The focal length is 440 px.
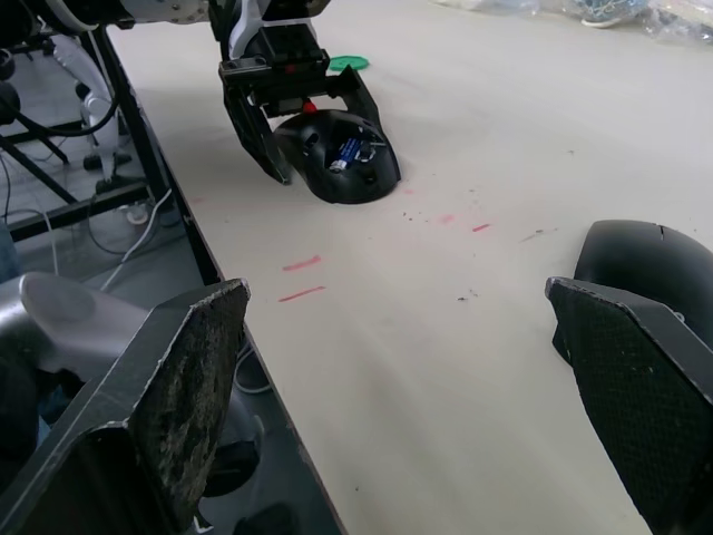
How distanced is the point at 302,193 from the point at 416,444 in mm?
183

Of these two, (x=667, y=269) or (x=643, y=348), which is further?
(x=667, y=269)

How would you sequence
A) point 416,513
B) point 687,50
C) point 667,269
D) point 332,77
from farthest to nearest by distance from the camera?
point 687,50
point 332,77
point 667,269
point 416,513

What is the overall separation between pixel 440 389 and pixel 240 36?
258 millimetres

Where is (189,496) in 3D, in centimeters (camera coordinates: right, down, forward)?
(-2.7, 3.7, 6.9)

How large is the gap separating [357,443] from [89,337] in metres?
0.34

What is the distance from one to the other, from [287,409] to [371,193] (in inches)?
5.84

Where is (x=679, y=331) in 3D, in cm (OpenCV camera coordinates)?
(5.1, 1.1, 6.9)

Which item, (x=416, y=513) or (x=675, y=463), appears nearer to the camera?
(x=675, y=463)

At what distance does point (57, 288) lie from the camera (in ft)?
1.30

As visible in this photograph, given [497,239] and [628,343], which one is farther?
[497,239]

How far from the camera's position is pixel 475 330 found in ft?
0.63

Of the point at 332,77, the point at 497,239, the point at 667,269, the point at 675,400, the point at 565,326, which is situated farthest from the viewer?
the point at 332,77

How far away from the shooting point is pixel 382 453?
150 millimetres

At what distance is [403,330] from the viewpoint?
0.633 ft

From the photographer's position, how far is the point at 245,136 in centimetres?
29.2

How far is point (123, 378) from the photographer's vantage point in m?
0.06

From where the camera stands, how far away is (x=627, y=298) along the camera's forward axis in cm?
8.0

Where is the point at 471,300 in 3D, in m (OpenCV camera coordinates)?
(0.053, 0.017, 0.206)

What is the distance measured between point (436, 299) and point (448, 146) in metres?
0.17

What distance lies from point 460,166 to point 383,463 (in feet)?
0.73

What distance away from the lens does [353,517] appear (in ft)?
0.44

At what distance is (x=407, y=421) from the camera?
0.16 m
